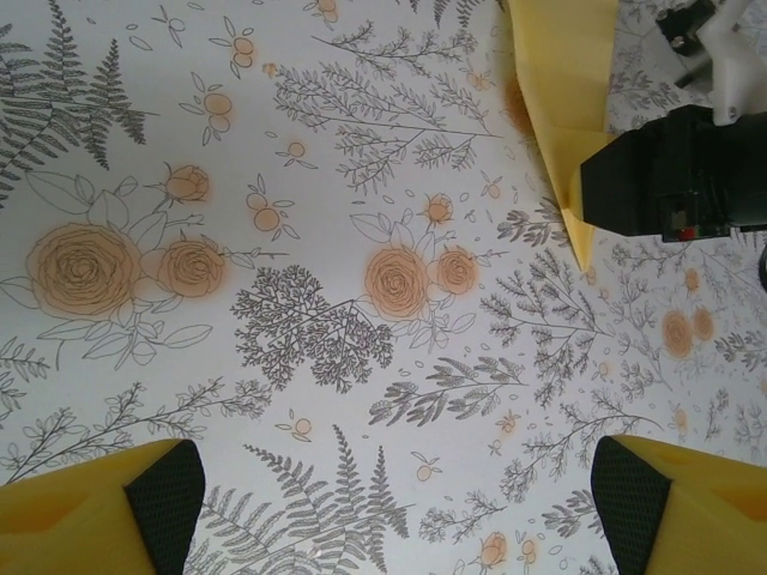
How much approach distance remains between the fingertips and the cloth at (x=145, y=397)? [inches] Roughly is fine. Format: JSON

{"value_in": 3}

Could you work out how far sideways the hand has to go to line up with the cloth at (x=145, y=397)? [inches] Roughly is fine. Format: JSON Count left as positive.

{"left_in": 4}

